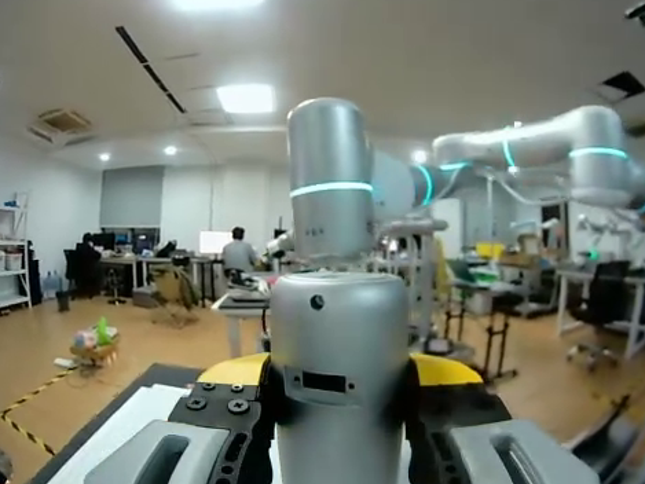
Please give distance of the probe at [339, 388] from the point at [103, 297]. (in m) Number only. 5.60
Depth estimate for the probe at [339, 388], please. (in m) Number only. 0.08
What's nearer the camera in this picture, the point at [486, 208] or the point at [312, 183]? point at [312, 183]
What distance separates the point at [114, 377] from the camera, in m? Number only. 1.68
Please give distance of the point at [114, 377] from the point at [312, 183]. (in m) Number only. 2.41
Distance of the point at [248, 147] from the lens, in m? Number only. 4.30
